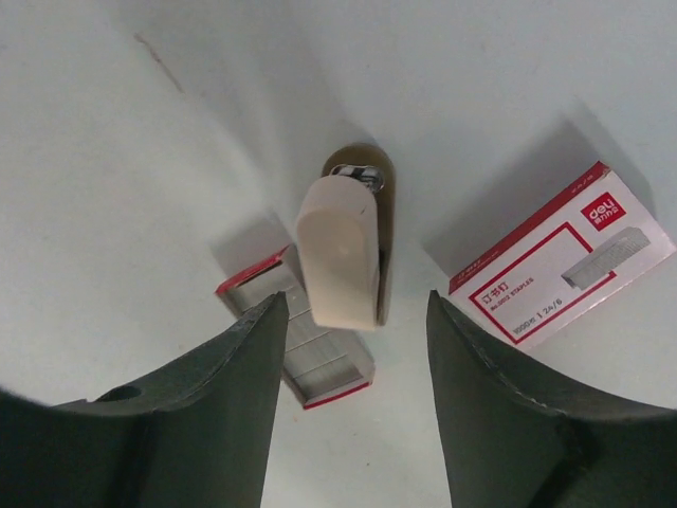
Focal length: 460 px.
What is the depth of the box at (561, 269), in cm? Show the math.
True span ~ 3.8 cm
Edges: (524, 222), (591, 307)
Apparent span = sqrt((591 - 524)**2 + (307 - 222)**2) = 108 px
Depth = focal length * true span / apparent span = 460 * 3.8 / 108 = 16.2 cm
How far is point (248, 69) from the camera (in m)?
0.17
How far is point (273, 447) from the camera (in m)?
0.23
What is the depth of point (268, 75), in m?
0.17
